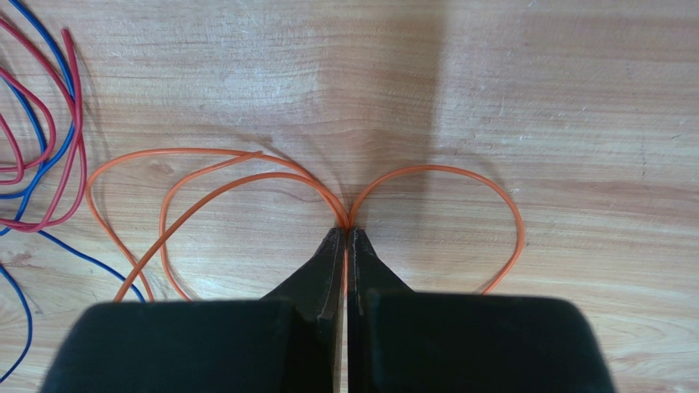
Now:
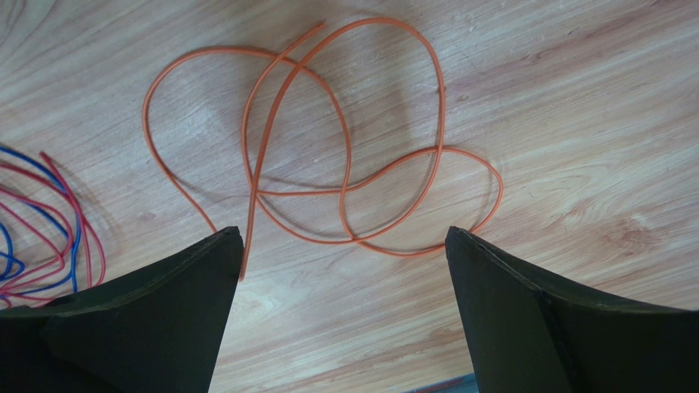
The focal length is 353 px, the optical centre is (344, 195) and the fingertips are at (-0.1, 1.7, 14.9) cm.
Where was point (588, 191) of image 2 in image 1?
[654, 347]
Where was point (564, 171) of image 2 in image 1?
[647, 318]
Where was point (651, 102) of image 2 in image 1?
out of view
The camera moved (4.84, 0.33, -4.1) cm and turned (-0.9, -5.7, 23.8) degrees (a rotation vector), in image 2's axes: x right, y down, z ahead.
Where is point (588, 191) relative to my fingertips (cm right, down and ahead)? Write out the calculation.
In image 1: (654, 347)
Lens distortion: small
With the camera's turn undone = (654, 347) rotated by (0.9, 5.7, -23.8) degrees = (760, 197)
Shift in x = 760 - 588 = 172 px
Pixels from centre = 760 - 344 = 416 px
Depth = (focal length * move right - pixels from centre * move ahead) / shift = (353 * 4.84 - 416 * (-4.1)) / 172 = (1708.52 - (-1705.6)) / 172 = 3414.12 / 172 = 19.8 cm
Right of the camera = (x - centre x) * depth / focal length = (588 - 344) * 19.8 / 353 = 13.7 cm
Down from the camera = (y - centre y) * depth / focal length = (191 - 195) * 19.8 / 353 = -0.2 cm
Offset = (right, down, depth) - fingertips = (13.7, -0.2, 19.8) - (-0.1, 1.7, 14.9) = (13.8, -1.9, 4.9) cm
If I closed now, would that point be between the fingertips? no
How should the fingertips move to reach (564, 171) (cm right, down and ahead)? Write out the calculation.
In image 1: (647, 318)
Lens distortion: small
With the camera's turn undone = (647, 318) rotated by (0.9, 5.7, -23.8) degrees = (739, 171)
Shift in x = 739 - 564 = 175 px
Pixels from centre = 739 - 344 = 395 px
Depth = (focal length * move right - pixels from centre * move ahead) / shift = (353 * 4.84 - 395 * (-4.1)) / 175 = (1708.52 - (-1619.5)) / 175 = 3328.02 / 175 = 19.0 cm
Right of the camera = (x - centre x) * depth / focal length = (564 - 344) * 19.0 / 353 = 11.8 cm
Down from the camera = (y - centre y) * depth / focal length = (171 - 195) * 19.0 / 353 = -1.3 cm
Offset = (right, down, depth) - fingertips = (11.8, -1.3, 19.0) - (-0.1, 1.7, 14.9) = (11.9, -3.0, 4.1) cm
If I closed now, would that point be between the fingertips? no
